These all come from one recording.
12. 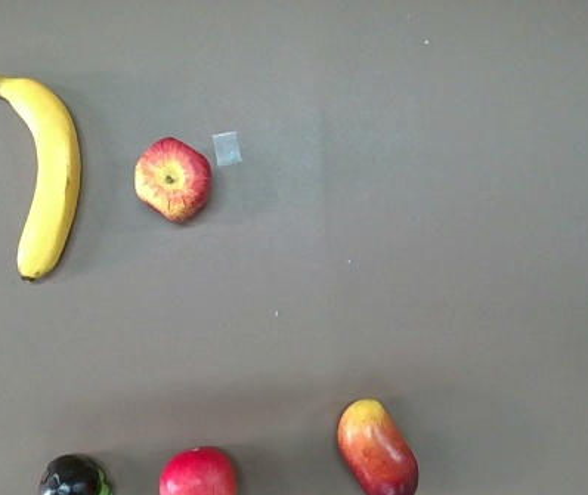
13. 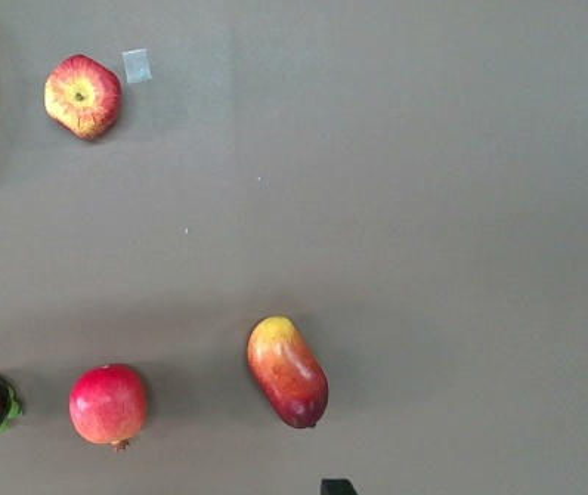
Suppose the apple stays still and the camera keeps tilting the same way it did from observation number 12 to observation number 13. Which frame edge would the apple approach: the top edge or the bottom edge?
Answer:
the top edge
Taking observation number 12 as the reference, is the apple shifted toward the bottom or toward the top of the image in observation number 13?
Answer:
toward the top
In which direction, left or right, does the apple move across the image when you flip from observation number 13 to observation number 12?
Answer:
right
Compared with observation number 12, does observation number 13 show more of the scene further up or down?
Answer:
down
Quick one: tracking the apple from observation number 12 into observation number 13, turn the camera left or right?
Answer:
left
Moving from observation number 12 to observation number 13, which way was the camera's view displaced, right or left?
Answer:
right
